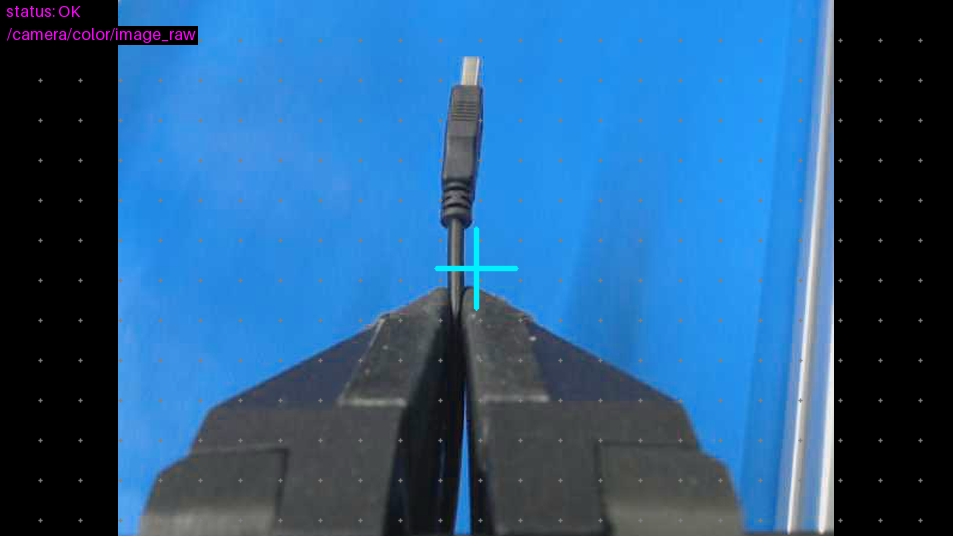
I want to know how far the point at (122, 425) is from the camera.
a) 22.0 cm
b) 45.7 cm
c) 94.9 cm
a) 22.0 cm
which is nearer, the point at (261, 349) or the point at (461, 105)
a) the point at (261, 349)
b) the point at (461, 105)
b) the point at (461, 105)
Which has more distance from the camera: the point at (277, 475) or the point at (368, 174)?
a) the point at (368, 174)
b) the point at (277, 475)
a) the point at (368, 174)
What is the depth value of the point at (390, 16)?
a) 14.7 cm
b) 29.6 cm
b) 29.6 cm
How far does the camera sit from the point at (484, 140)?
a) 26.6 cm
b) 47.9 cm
a) 26.6 cm
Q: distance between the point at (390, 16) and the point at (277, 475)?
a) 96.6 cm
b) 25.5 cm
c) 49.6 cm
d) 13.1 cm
b) 25.5 cm
